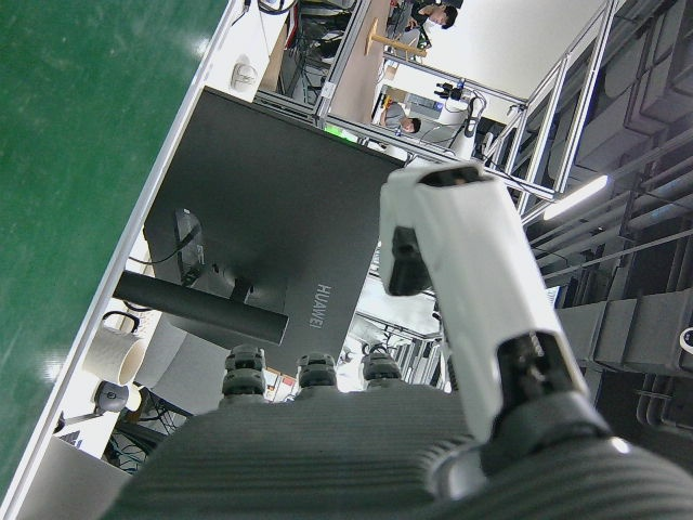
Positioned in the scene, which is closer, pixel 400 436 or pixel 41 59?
pixel 400 436

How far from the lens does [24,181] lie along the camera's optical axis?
0.17m

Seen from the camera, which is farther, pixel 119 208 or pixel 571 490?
pixel 119 208

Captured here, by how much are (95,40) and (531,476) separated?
19.3 centimetres

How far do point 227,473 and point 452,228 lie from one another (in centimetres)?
6.2

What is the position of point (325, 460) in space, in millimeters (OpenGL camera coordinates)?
(-4, -36, -92)

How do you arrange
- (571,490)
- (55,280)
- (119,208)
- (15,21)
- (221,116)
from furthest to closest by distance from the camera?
(221,116) > (119,208) > (55,280) > (15,21) > (571,490)

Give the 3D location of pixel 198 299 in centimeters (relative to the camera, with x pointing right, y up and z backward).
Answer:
(-19.2, -4.6, -64.7)

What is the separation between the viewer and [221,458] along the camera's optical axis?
95mm

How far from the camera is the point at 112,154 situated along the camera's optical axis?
8.71 inches

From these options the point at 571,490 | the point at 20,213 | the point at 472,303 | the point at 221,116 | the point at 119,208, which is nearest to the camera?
the point at 571,490

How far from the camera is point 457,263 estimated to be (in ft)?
0.30

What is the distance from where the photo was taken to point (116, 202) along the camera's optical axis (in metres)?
0.24

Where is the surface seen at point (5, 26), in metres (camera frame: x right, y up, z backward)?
(-0.093, 0.065, -0.136)

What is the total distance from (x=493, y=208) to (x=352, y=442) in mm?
53

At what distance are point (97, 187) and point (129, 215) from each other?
0.04m

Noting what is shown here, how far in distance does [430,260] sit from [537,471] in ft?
0.14

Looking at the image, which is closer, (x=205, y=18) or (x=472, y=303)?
(x=472, y=303)

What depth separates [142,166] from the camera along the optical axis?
0.844 ft

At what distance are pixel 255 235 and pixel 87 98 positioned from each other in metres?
0.44

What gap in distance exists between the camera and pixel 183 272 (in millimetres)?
747

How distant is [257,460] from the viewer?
0.09 m

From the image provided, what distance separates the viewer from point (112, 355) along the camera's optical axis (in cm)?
80.5
